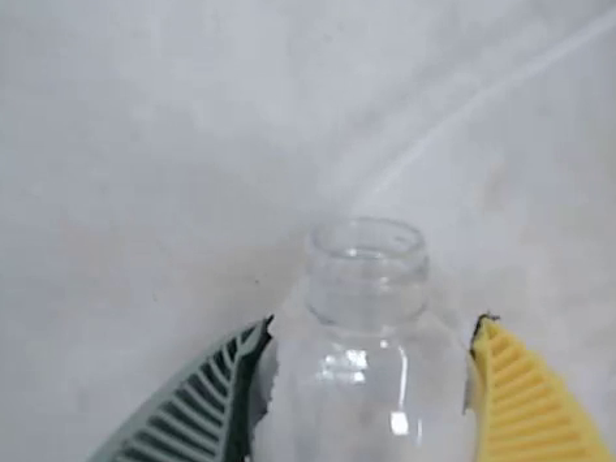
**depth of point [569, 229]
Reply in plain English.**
It's about 13.3 cm away.

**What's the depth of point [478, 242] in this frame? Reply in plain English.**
That's 13.5 cm.

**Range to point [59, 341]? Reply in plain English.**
Estimated at 14.9 cm.

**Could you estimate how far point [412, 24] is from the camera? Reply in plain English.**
The depth is 12.8 cm.

